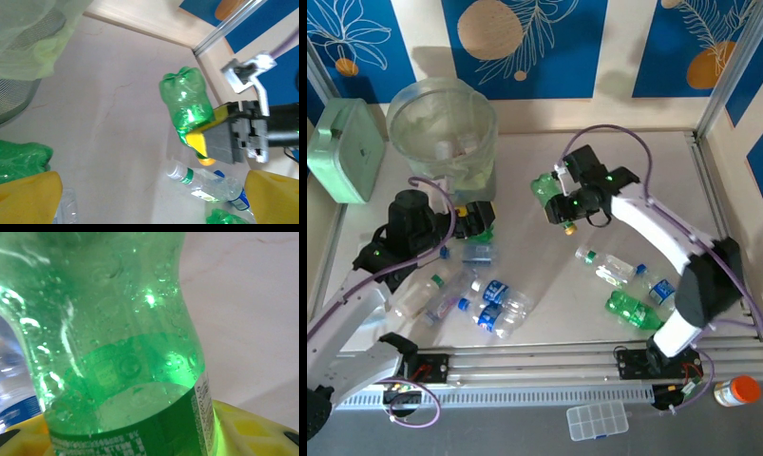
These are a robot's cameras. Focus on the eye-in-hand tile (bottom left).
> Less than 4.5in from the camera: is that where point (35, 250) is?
no
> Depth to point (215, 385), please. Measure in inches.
9.5in
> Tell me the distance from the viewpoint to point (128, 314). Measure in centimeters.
26.1cm
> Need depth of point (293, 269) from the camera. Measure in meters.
0.223m
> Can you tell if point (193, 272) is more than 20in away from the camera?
no
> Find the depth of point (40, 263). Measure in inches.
9.9in
